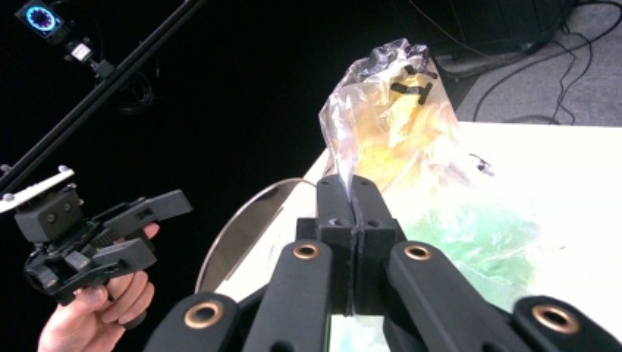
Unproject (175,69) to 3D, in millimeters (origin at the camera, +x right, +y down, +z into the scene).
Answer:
(-427, -336, 1004)

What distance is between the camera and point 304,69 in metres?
1.276

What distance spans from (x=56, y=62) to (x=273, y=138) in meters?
0.684

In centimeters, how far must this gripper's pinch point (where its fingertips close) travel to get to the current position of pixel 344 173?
1.0

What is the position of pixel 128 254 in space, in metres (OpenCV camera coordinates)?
(-0.135, 0.058, 0.235)

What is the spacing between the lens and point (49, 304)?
877mm

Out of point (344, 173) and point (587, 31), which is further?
point (587, 31)

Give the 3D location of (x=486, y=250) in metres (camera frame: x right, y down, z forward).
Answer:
(0.082, 0.035, 0.148)

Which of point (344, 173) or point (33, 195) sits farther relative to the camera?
point (33, 195)

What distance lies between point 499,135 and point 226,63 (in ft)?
3.046

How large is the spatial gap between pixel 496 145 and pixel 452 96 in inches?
51.99

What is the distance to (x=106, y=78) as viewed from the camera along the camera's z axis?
866 millimetres

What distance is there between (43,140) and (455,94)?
1631 mm

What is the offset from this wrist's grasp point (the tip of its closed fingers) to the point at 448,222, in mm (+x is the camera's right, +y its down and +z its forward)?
(55, 15, 34)

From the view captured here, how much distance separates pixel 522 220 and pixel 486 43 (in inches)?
63.66

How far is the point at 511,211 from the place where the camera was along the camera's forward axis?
0.508ft

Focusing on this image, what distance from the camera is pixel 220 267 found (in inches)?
13.54

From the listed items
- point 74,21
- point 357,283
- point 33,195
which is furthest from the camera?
point 74,21

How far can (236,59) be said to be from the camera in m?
1.110

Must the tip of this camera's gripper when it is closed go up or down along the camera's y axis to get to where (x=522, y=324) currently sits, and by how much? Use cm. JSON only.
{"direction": "down", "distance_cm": 1.9}

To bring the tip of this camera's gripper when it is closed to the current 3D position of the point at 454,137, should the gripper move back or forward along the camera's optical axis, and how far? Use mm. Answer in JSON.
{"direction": "forward", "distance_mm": 36}

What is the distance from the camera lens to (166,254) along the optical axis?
1.064 meters

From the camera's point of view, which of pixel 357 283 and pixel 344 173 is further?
pixel 344 173

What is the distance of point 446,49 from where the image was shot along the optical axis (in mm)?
1522

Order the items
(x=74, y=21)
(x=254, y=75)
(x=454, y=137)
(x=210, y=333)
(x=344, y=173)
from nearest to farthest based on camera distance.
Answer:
1. (x=210, y=333)
2. (x=344, y=173)
3. (x=454, y=137)
4. (x=74, y=21)
5. (x=254, y=75)

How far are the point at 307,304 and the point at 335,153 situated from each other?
0.081 meters

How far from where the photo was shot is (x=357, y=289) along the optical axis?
82 mm
